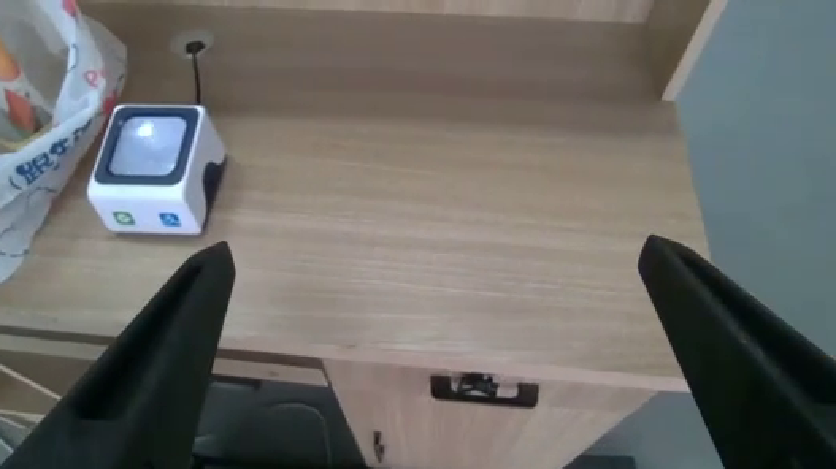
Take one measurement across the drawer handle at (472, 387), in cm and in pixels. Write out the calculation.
Actual size ≈ 10.5 cm
Edge pixels: (430, 384), (539, 394)
Apparent size = sqrt((539 - 430)^2 + (394 - 384)^2) = 109 px
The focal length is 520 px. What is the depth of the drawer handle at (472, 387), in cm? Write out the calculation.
Depth = focal length * actual size / apparent size = 520 * 10.5 / 109 = 50.1 cm
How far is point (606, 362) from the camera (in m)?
0.430
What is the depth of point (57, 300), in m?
0.469
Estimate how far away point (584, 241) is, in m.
0.490
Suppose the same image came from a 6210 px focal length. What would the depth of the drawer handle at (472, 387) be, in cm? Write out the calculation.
Depth = focal length * actual size / apparent size = 6210 * 10.5 / 109 = 598.2 cm
